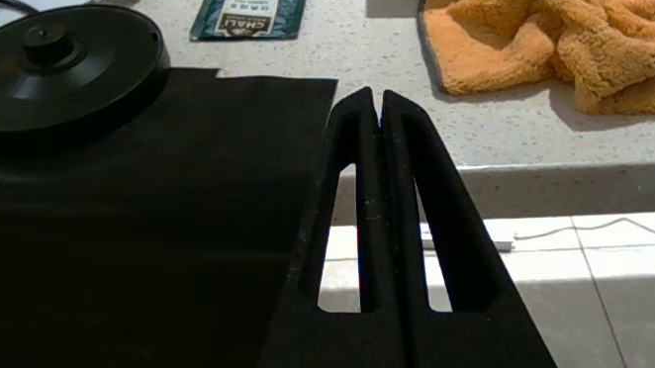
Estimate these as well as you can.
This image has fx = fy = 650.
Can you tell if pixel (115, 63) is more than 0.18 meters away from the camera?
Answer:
Yes.
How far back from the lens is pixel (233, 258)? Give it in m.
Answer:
0.354 meters from the camera.
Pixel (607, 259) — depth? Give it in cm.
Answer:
It's about 131.0 centimeters away.
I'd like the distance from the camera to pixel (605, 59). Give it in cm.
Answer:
Looks like 33.6 centimeters.
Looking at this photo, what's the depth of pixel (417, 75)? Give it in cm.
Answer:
About 39.0 centimeters.
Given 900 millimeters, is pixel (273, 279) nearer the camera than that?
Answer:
Yes.
